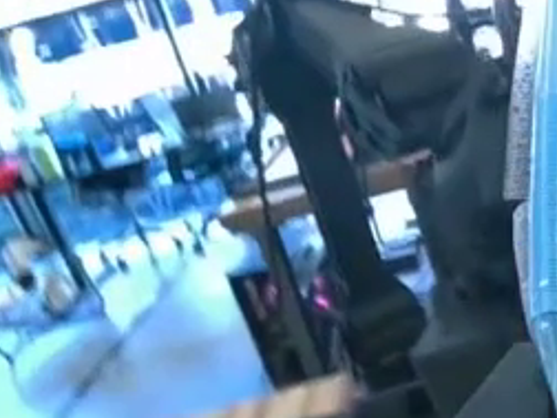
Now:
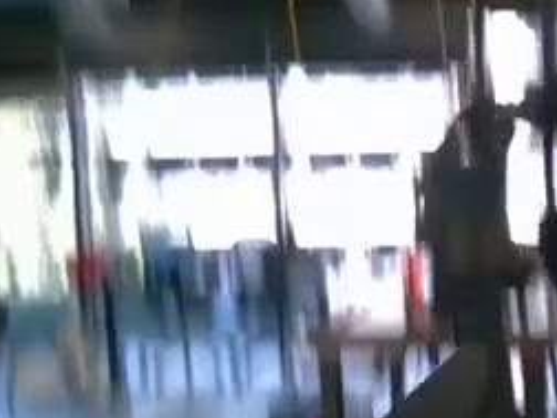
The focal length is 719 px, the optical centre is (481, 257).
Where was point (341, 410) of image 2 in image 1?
[286, 258]
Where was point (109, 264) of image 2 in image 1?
[18, 156]
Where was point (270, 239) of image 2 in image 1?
[177, 97]
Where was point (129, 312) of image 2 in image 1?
[62, 205]
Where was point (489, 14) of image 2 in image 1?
out of view
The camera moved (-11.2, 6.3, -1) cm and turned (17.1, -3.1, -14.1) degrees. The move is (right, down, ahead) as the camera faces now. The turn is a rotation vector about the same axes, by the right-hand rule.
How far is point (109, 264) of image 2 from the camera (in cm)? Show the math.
Match in image 1: (18, 156)
Lens distortion: too large to triangulate
Depth ≈ 395.2 cm
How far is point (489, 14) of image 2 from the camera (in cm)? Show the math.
Match in image 1: out of view, so can't triangulate
Depth ≈ 382.5 cm
